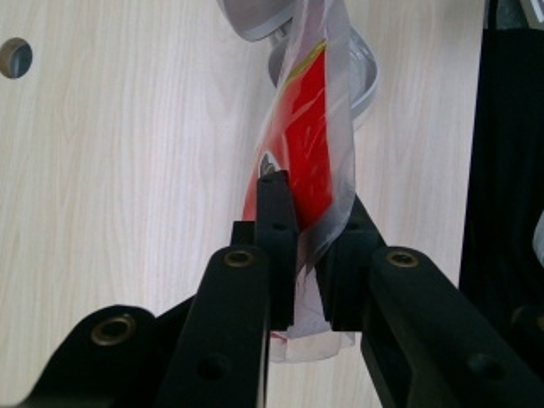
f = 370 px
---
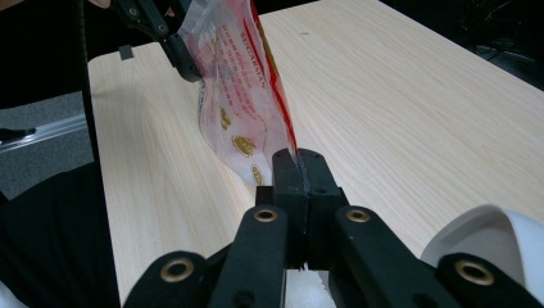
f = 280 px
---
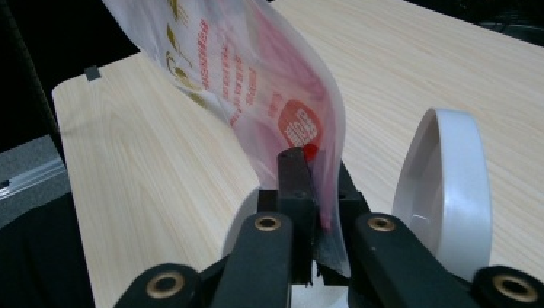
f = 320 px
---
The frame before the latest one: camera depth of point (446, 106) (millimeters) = 390
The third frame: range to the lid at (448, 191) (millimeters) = 83
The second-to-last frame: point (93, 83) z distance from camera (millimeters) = 438
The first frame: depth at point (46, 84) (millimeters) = 432
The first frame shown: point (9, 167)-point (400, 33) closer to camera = point (400, 33)
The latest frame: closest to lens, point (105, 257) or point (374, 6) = point (105, 257)
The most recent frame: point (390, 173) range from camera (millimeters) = 307
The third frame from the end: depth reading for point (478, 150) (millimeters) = 422
